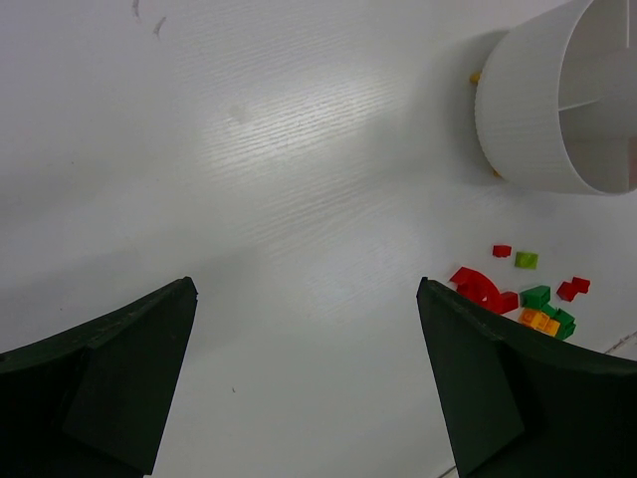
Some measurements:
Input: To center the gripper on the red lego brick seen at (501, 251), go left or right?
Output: Right.
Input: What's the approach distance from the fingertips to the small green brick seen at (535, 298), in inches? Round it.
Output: Estimated 5 inches.
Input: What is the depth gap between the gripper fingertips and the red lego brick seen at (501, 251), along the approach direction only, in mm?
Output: 151 millimetres from the fingertips.
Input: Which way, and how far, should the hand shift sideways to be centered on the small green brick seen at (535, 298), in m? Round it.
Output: Approximately 0.23 metres right.
